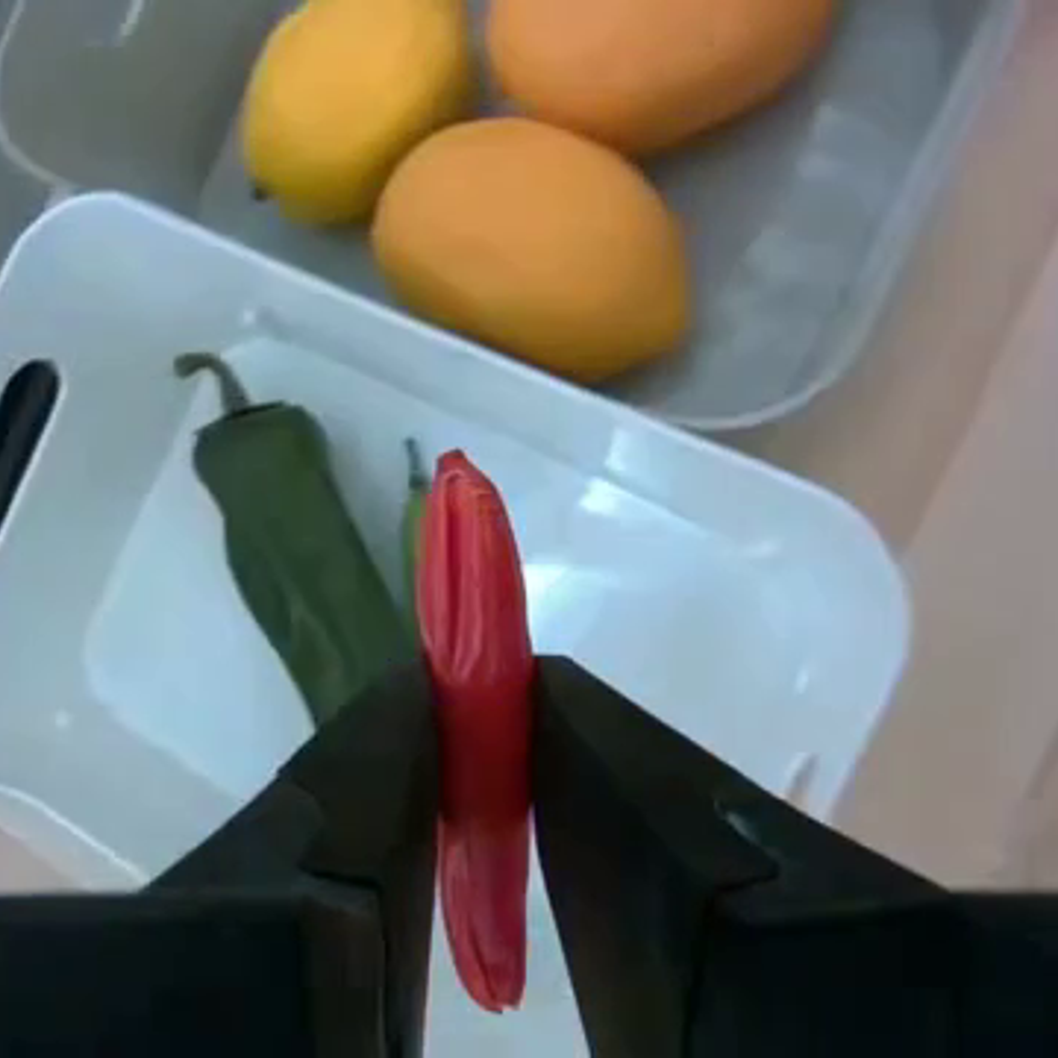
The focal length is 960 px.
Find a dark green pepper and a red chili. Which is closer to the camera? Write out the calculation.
Dark green pepper: at (310, 583), depth ≈ 23.0 cm
Red chili: at (474, 606), depth ≈ 10.3 cm
Compare the depths: 10.3 < 23.0
Closer: red chili
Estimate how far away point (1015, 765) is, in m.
0.212
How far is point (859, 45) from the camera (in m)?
0.231
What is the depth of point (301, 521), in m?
0.232
